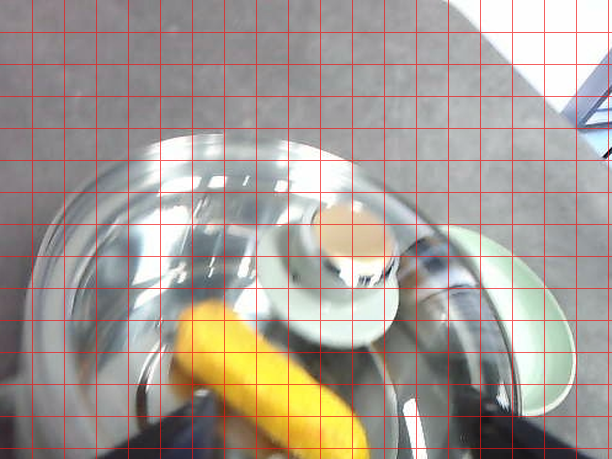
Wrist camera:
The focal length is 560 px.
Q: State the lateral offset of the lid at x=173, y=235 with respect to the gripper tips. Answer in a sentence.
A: Lining my fingers up with the lid at x=173, y=235 takes a sideways move of 9.2 cm to the left.
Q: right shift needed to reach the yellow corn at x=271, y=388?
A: No.
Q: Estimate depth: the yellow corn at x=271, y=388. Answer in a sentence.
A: The yellow corn at x=271, y=388 has a depth from the camera of 28.5 cm.
